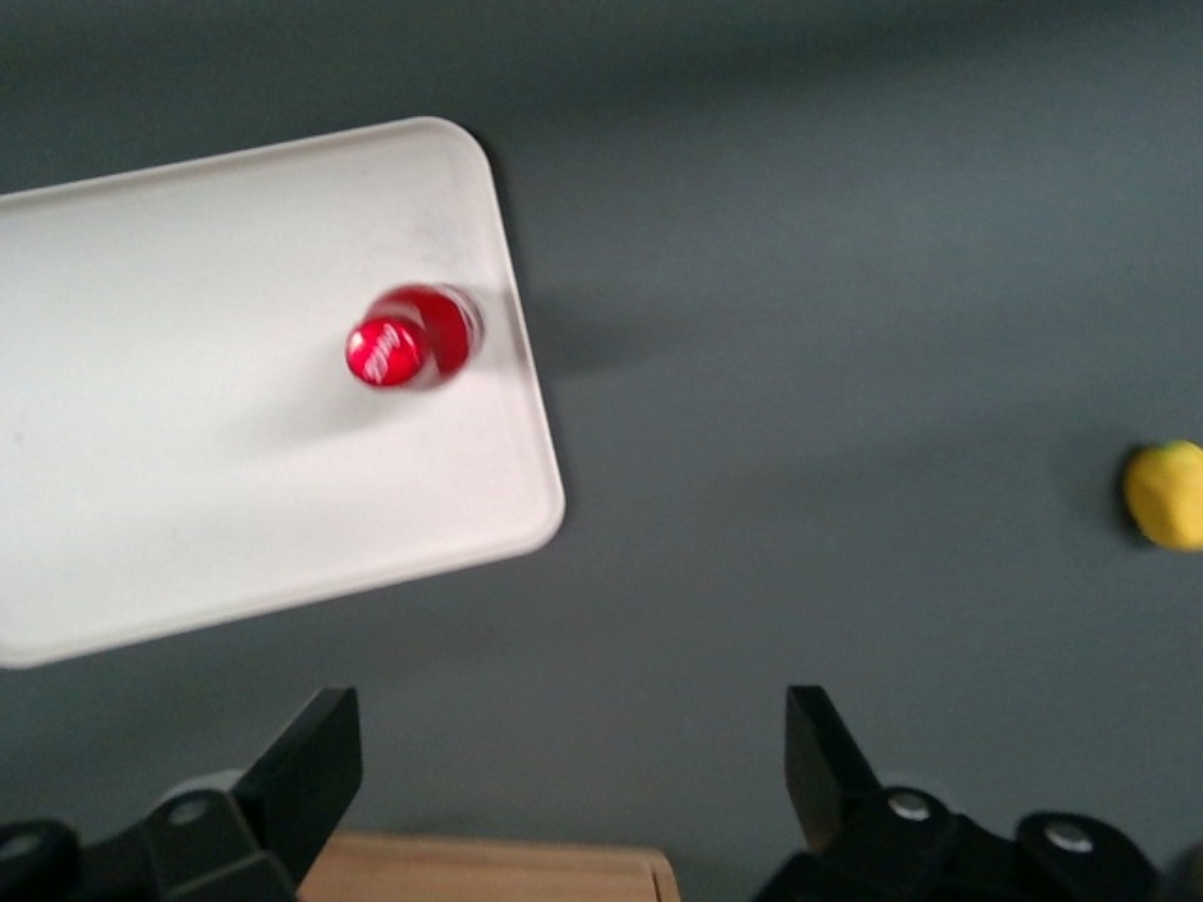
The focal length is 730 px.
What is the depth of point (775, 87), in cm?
43.7
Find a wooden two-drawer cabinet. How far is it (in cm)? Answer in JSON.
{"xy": [491, 872], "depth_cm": 49.2}
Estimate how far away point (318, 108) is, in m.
0.408
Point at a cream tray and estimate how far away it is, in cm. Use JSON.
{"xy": [168, 433], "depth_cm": 43.5}
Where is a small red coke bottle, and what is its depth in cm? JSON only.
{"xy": [405, 342], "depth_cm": 27.5}
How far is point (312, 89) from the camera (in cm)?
40.6
